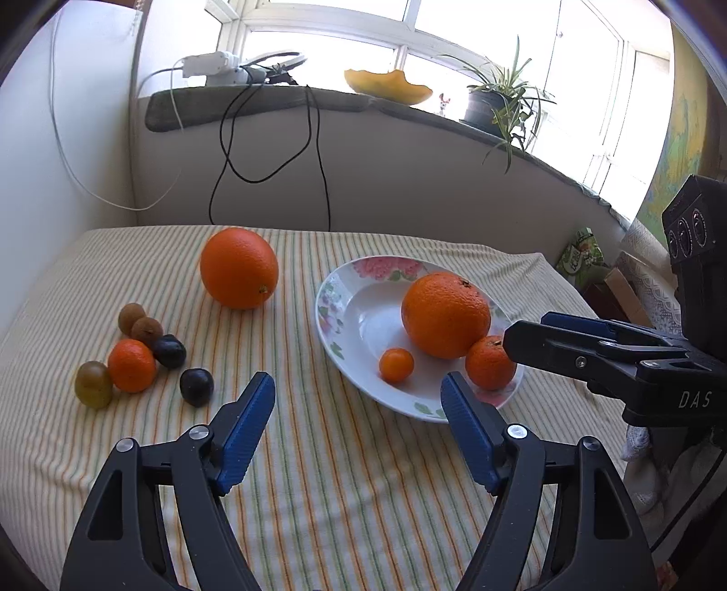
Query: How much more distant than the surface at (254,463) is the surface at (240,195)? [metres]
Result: 0.332 meters behind.
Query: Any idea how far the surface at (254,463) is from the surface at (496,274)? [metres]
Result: That's roughly 0.369 meters.
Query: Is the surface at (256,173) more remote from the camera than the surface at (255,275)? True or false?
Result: True.
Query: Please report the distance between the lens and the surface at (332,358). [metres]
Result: Looks like 0.164 meters.
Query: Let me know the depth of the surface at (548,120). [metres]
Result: The surface at (548,120) sits about 1.049 meters away.
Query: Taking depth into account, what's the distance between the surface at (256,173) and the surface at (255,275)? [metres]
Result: About 0.342 meters apart.
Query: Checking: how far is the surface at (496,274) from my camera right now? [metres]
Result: The camera is 0.363 meters from the surface at (496,274).
